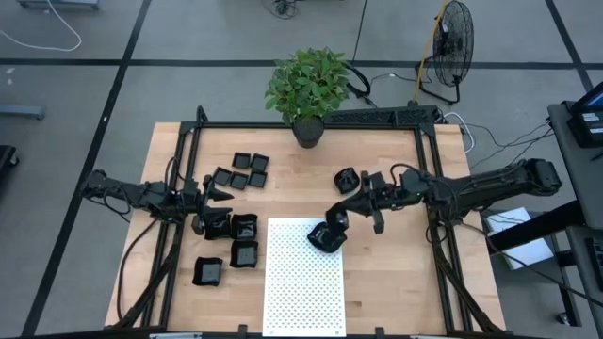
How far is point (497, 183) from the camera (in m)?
0.708
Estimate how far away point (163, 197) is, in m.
0.780
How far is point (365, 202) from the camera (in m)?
0.749
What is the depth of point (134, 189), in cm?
86.9
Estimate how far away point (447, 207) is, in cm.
90.7
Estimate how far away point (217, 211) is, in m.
0.837
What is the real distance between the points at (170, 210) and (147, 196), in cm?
8.8
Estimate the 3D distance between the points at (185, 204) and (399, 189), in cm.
57.6
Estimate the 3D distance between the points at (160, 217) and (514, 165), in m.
0.965
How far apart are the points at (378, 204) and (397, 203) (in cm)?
4.9
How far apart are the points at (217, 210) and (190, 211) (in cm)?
7.7
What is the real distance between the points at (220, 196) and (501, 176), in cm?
73.4
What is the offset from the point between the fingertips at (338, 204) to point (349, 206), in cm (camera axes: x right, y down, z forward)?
2.6, 0.4, -0.8
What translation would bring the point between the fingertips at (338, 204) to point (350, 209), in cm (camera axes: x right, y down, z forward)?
3.2, 1.2, -0.1
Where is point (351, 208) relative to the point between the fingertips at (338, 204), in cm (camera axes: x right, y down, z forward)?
3.4, 0.9, -0.5
